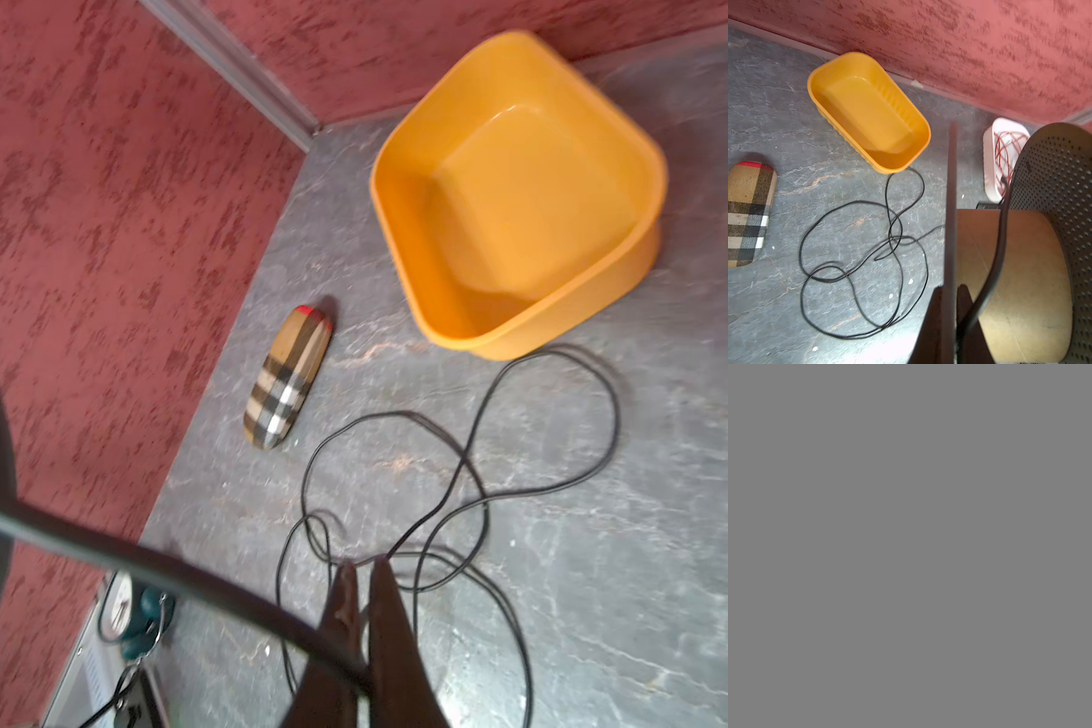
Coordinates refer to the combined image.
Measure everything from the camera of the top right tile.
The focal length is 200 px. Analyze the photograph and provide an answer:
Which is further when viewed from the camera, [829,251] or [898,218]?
[898,218]

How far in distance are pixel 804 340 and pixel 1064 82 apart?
0.85m

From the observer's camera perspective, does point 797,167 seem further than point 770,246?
Yes

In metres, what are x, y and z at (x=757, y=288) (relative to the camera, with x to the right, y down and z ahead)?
(-0.246, 0.165, 0.401)

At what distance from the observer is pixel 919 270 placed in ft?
1.58

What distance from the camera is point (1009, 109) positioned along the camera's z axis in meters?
0.69

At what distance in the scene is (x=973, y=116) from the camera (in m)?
0.63

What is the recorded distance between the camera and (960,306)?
77 millimetres

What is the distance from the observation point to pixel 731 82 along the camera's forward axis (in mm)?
452

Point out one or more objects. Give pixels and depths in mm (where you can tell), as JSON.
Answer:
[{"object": "cardboard core", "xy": [1017, 267]}, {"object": "tub", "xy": [866, 107], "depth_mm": 519}]

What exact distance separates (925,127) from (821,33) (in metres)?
0.29

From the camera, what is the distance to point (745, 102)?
0.45 meters

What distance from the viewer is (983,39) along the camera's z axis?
1.449ft

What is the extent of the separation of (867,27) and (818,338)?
0.58 meters

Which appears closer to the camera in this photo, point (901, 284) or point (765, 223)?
point (765, 223)

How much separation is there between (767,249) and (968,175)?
0.46 m

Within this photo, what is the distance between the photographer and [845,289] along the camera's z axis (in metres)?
0.43

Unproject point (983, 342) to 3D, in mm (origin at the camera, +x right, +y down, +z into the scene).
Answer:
(23, 47, 61)
